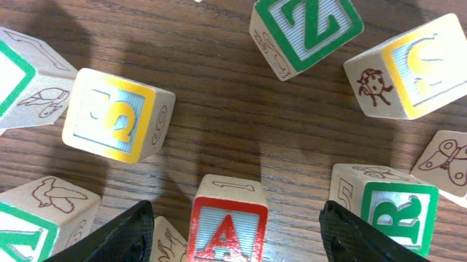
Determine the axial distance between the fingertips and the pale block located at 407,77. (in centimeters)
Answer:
1.5 cm.
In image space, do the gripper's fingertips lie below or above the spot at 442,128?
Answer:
Below.
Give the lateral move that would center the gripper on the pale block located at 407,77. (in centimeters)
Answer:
Right: 6.4 cm.
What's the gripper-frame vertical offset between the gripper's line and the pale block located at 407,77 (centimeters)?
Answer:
Up: 5.2 cm.
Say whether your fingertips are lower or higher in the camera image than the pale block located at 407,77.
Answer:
Lower.
